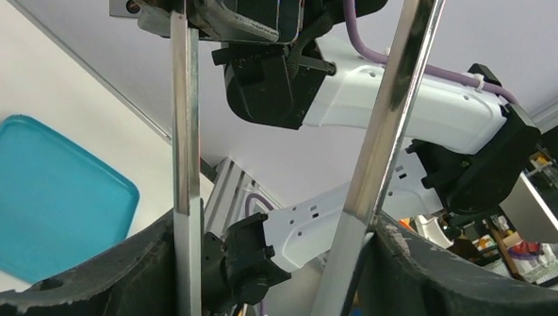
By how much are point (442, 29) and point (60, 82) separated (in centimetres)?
58.5

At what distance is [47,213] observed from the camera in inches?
17.83

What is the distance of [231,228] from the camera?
51.0cm

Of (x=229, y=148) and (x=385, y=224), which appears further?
(x=229, y=148)

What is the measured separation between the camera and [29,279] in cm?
40.0

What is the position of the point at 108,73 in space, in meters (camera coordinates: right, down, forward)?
(-0.308, -0.154, 0.734)

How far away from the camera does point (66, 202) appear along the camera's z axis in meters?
0.48

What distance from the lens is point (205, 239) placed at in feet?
2.01

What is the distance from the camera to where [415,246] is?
9.5 centimetres

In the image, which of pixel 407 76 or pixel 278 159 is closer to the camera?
pixel 407 76

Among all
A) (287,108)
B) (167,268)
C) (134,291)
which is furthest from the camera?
(287,108)

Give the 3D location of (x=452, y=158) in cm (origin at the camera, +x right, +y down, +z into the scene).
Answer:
(16.9, 0.0, 39.3)

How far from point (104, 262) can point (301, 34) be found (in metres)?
0.21

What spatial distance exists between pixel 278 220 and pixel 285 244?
32 millimetres

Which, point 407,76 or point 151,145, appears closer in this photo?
point 407,76

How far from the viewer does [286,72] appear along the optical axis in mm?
259

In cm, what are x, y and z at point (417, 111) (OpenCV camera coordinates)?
(11.9, -4.0, 34.9)

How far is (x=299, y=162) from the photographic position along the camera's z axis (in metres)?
0.80

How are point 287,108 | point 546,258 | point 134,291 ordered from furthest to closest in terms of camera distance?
point 546,258 → point 287,108 → point 134,291

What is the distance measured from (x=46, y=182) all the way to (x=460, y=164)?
17.84 inches

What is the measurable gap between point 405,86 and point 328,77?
0.21 metres

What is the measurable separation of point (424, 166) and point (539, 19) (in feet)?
1.29

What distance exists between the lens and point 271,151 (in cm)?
79.7
